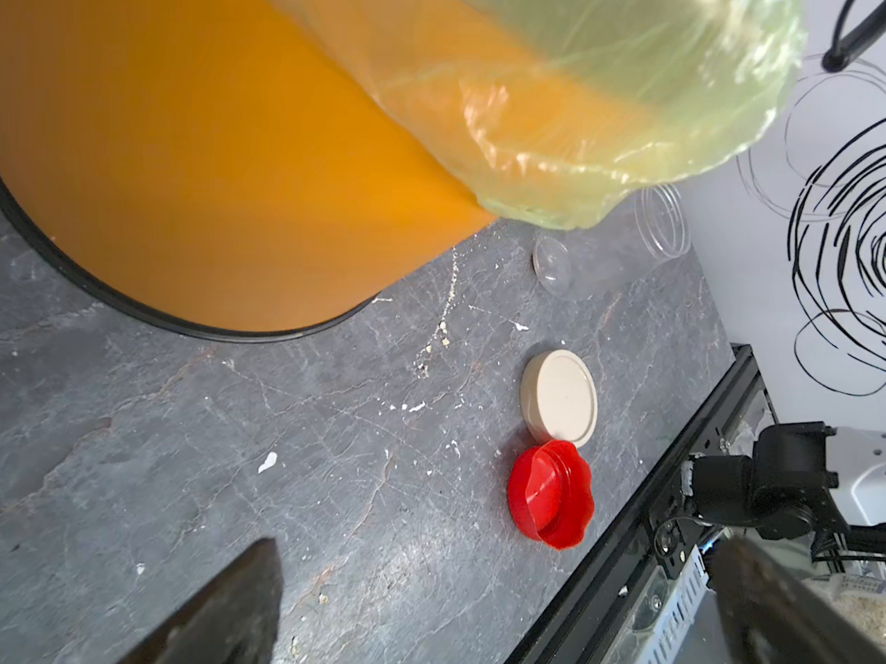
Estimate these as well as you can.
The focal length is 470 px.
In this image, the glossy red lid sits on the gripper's right.
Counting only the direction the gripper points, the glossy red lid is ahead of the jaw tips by 203mm.
